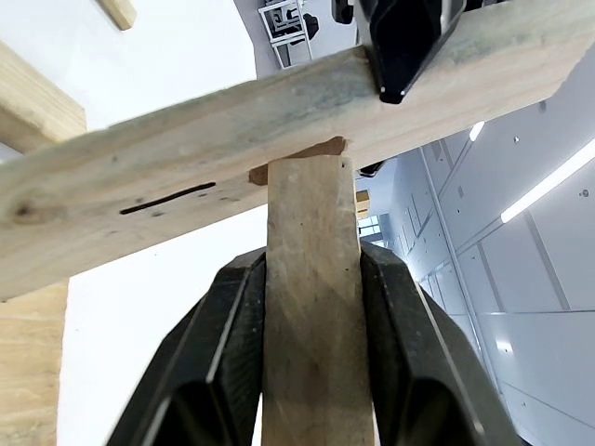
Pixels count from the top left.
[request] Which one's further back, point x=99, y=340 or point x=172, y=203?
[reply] point x=99, y=340
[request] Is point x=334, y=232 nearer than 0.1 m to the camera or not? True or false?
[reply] true
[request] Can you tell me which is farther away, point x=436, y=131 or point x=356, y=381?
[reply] point x=436, y=131
